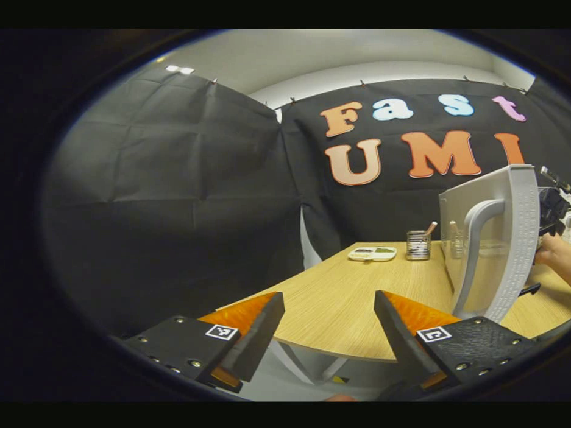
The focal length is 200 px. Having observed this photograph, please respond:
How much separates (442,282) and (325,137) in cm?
114.3

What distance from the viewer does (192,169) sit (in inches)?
31.20

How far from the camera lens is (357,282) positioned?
0.442m

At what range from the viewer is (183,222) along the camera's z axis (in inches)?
28.76

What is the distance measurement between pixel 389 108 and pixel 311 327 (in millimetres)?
1249

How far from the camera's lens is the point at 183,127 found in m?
0.758

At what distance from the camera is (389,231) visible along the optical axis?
3.082 ft

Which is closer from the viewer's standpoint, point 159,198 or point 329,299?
point 329,299

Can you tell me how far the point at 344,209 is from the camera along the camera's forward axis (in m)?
1.095

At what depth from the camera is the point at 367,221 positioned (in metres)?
1.013

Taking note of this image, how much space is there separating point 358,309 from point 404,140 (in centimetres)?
98.7

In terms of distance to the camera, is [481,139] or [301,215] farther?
[301,215]

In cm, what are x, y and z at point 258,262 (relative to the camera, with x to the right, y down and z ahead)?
(-14.9, 28.4, 99.7)

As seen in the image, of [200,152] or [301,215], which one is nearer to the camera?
[200,152]

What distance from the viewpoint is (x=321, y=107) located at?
1164 millimetres

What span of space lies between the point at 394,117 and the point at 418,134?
19.4 cm

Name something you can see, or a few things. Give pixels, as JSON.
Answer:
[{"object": "door", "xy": [493, 240]}]

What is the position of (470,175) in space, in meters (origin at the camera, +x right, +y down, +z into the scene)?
(0.851, -0.226, 0.588)
